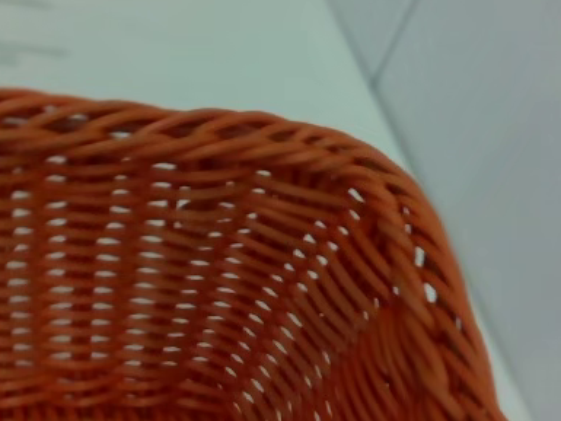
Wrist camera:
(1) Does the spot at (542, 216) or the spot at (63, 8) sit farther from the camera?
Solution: It's the spot at (63, 8).
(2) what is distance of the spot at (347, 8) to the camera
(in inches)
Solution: It's about 25 inches away.
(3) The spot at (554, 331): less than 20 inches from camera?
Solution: Yes
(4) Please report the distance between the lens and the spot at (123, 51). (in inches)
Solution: 20 inches from the camera.
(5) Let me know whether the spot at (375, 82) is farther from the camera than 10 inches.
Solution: Yes
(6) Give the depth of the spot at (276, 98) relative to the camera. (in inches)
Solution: It's about 21 inches away.
